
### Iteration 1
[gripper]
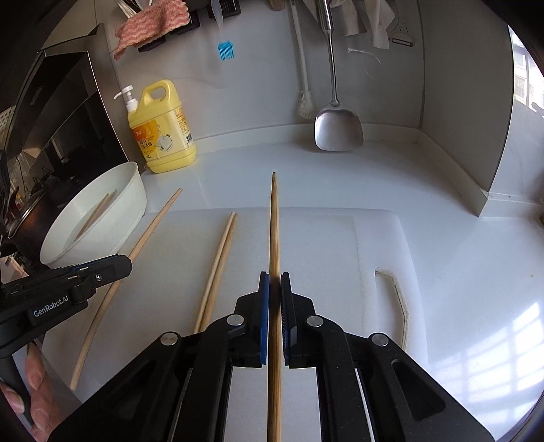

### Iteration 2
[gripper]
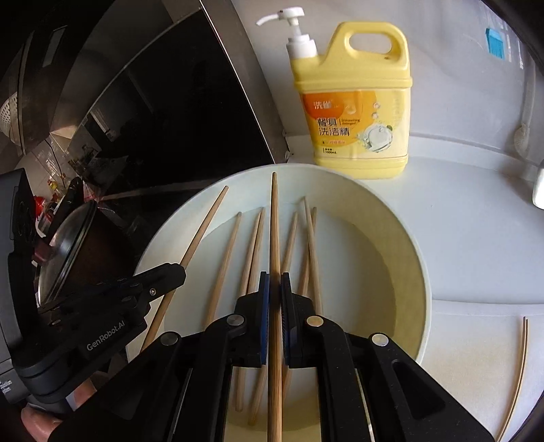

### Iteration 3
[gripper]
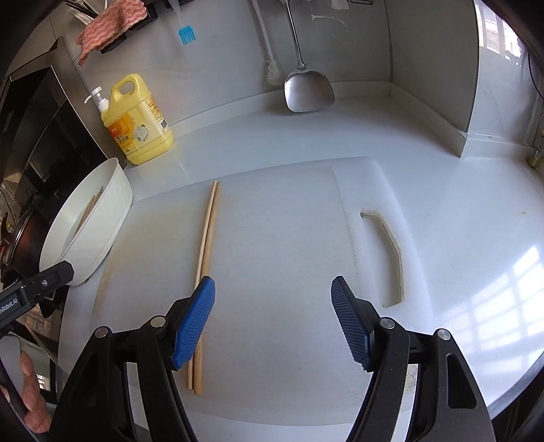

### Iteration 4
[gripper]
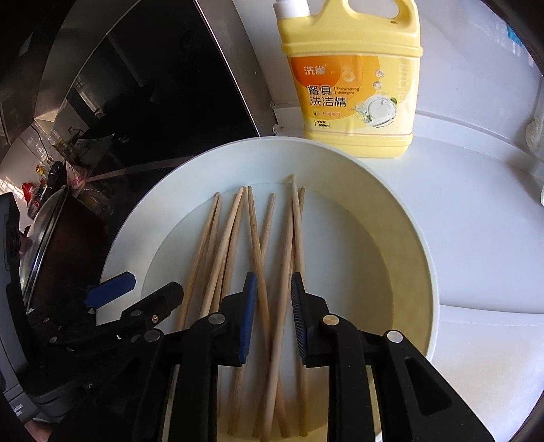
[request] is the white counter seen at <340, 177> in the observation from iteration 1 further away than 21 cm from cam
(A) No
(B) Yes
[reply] B
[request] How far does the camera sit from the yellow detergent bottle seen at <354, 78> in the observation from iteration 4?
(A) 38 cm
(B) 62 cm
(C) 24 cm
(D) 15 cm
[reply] D
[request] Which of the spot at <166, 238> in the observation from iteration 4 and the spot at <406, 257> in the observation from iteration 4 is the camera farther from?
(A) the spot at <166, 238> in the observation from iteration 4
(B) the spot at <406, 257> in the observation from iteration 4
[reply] A
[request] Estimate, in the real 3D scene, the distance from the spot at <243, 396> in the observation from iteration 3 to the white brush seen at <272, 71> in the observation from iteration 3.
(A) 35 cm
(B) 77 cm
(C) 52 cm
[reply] C
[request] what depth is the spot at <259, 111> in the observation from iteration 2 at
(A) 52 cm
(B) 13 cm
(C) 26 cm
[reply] C
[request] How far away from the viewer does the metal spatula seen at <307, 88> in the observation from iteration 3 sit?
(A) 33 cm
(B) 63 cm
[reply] A
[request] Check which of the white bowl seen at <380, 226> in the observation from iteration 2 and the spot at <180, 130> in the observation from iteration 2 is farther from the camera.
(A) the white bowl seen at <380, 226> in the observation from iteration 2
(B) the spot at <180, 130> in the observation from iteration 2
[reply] B
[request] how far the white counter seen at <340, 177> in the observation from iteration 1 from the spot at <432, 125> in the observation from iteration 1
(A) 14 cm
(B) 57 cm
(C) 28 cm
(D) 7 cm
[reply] C
